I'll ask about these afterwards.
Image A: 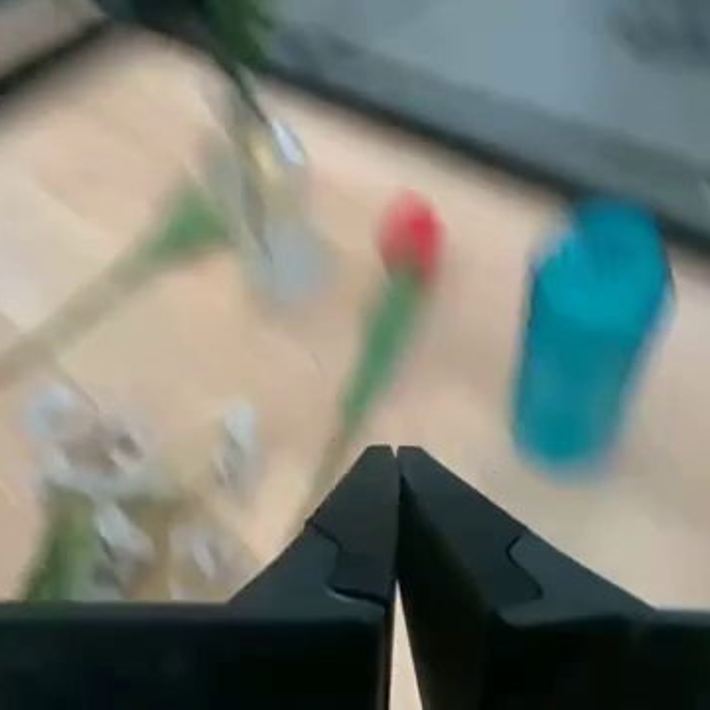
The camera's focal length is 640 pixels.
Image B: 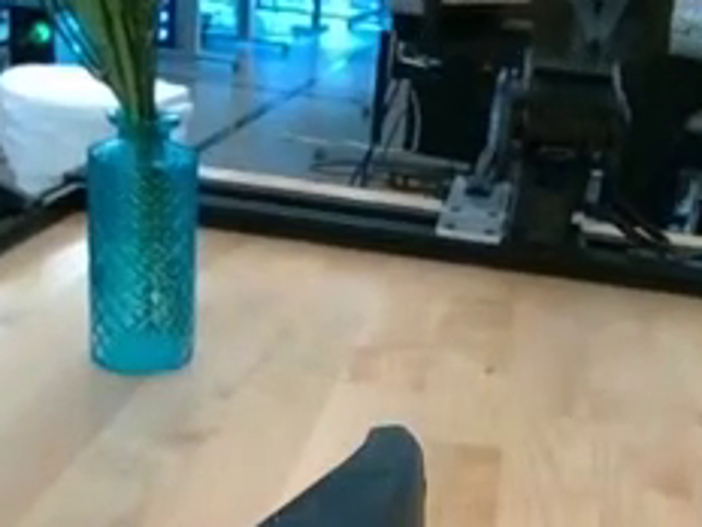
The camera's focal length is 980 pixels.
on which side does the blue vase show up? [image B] Left.
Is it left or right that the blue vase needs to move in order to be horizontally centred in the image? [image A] Left.
